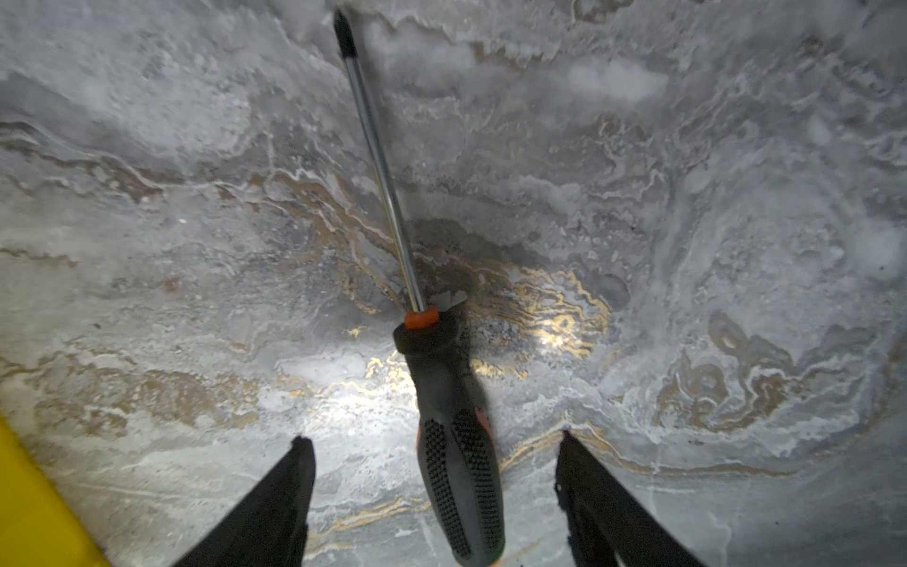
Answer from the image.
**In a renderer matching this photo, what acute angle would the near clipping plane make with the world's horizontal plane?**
14°.

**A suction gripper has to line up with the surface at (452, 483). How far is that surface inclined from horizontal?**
5°.

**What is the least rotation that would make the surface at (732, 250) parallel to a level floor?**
0°.

